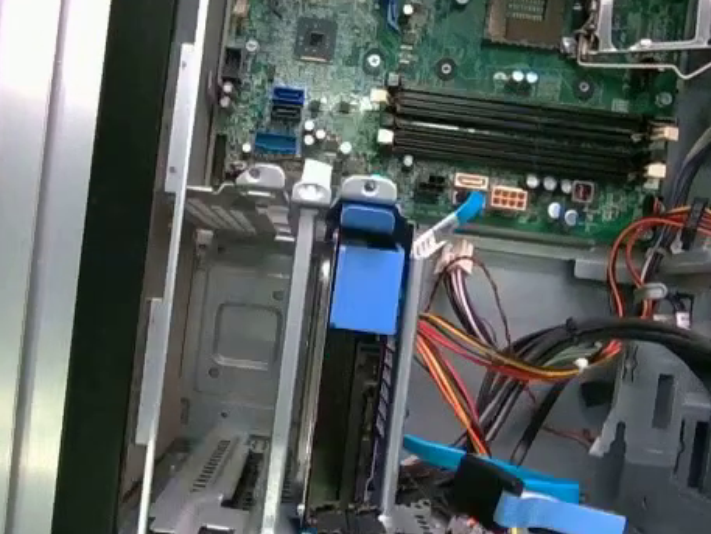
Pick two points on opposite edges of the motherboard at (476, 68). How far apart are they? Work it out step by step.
Actual span ≈ 24.4 cm
Edge pixels: (225, 41), (675, 91)
Span in pixels = sqrt((675 - 225)^2 + (91 - 41)^2) = 453 px
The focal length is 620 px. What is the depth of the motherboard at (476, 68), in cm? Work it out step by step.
Distance from the camera = focal length * actual span / span in pixels = 620 * 24.4 / 453 = 33.4 cm
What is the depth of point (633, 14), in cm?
32.7
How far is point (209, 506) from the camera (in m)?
0.230
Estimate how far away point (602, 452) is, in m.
0.300
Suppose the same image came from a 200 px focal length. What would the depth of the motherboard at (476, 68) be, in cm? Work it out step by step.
Distance from the camera = focal length * actual span / span in pixels = 200 * 24.4 / 453 = 10.8 cm
